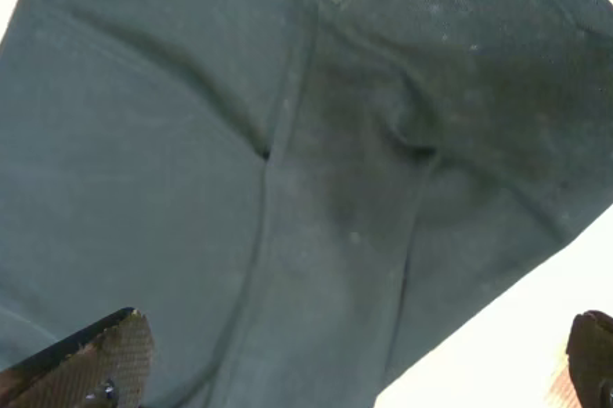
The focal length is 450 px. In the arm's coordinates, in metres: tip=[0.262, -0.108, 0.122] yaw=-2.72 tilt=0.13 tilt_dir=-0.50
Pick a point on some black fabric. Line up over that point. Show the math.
Black fabric: pixel (277, 159)
Where the gripper would land: (382, 156)
Error right in the image ≈ -0.053 m
Error up in the image ≈ -0.004 m
Image right, in the arm's axes = (cos(yaw), sin(yaw)) = (cos(-2.72), sin(-2.72)) = (-0.912, -0.409)
Image up, in the arm's axes = (-sin(yaw), cos(yaw)) = (0.409, -0.912)
Move = error right × image right + error up × image up = -0.053 × (-0.912, -0.409) + (-0.004) × (0.409, -0.912) = (0.047, 0.025) m
Target = tip + move = (0.262, -0.108) + (0.047, 0.025) = (0.309, -0.083) m
Distance to move = √(0.047² + 0.025²) = 0.053 m
Lined up to begin with (within 0.02 m)? 0.053 ≥ 0.02, so no
